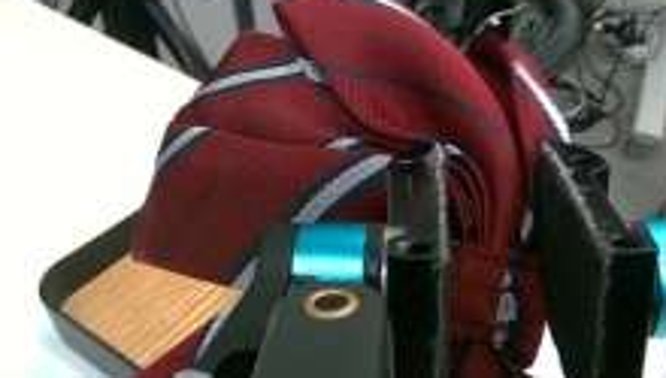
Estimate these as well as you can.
| the surface at (x=216, y=31)–the surface at (x=149, y=340) distance (cm) | 176.6 |
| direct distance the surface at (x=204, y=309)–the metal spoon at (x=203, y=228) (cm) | no metal spoon visible |
| tray pixel | (x=146, y=303) |
| the surface at (x=567, y=207) camera distance (cm) | 8.6 |
